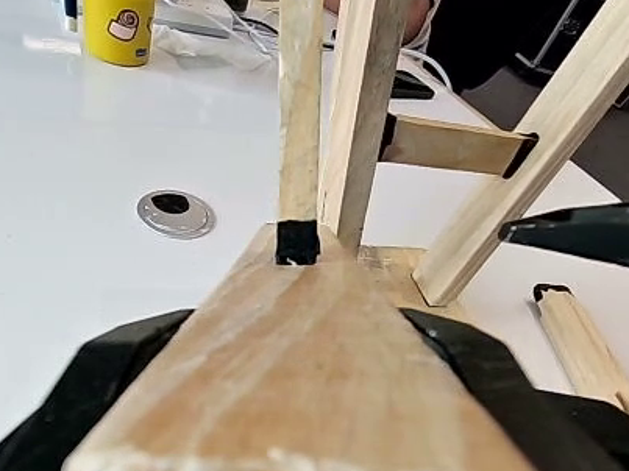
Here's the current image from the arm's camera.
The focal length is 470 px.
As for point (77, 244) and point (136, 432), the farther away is point (77, 244).
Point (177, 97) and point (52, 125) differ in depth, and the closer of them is point (52, 125).
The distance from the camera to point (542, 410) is 65 mm.
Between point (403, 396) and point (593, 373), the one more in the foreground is point (403, 396).
